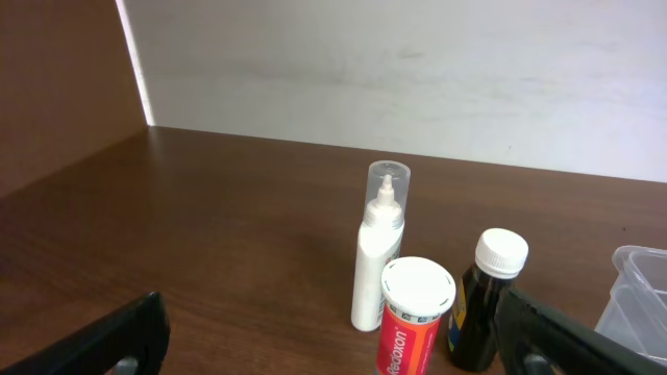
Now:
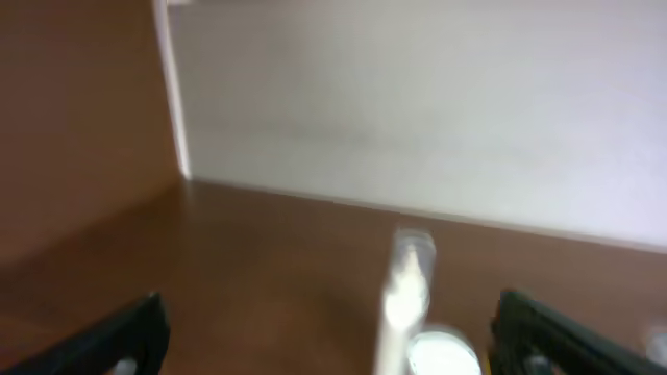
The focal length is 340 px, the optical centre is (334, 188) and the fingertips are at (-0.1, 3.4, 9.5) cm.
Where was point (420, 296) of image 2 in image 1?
[395, 223]
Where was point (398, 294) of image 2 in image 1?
[373, 224]
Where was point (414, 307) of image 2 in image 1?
[389, 236]
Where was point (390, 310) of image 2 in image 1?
[364, 242]
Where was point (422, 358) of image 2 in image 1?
[396, 281]
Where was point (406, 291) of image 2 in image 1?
[381, 220]
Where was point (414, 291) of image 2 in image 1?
[389, 219]
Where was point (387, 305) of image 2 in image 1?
[362, 236]
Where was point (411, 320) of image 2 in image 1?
[386, 248]
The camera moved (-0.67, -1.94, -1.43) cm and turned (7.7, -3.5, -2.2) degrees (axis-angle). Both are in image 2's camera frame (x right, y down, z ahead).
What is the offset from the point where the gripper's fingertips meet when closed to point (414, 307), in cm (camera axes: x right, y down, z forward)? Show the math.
Same point in image 1: (389, 236)
Lens distortion: small
Without the rotation = (389, 236) rotated by (-7.7, 3.5, 2.2) degrees = (410, 287)
Disparity in y = 287 - 307 = -20 px
Pixels from centre = 287 - 188 = 99 px
Depth = (focal length · move down - pixels from centre · move ahead) / disparity = (340 · (-1.94) - 99 · (-1.43)) / (-20) = (-659.6 - (-141.57)) / (-20) = -518.03 / (-20) = 25.9 cm
Right of the camera = (x - centre x) · depth / focal length = (414 - 334) · 25.9 / 340 = 6.1 cm
Down from the camera = (y - centre y) · depth / focal length = (307 - 188) · 25.9 / 340 = 9.1 cm
From the fingertips = (right, down, depth) - fingertips = (6.1, 9.1, 25.9) - (-0.1, 3.4, 9.5) = (6.2, 5.7, 16.4) cm
Between the fingers? no
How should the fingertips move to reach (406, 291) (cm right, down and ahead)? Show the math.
Same point in image 1: (381, 220)
Lens distortion: small
Without the rotation = (381, 220) rotated by (-7.7, 3.5, 2.2) degrees = (402, 270)
Disparity in y = 270 - 291 = -21 px
Pixels from centre = 270 - 188 = 82 px
Depth = (focal length · move down - pixels from centre · move ahead) / disparity = (340 · (-1.94) - 82 · (-1.43)) / (-21) = (-659.6 - (-117.26)) / (-21) = -542.34 / (-21) = 25.8 cm
Right of the camera = (x - centre x) · depth / focal length = (406 - 334) · 25.8 / 340 = 5.5 cm
Down from the camera = (y - centre y) · depth / focal length = (291 - 188) · 25.8 / 340 = 7.8 cm
From the fingertips = (right, down, depth) - fingertips = (5.5, 7.8, 25.8) - (-0.1, 3.4, 9.5) = (5.6, 4.4, 16.3) cm
Between the fingers? no
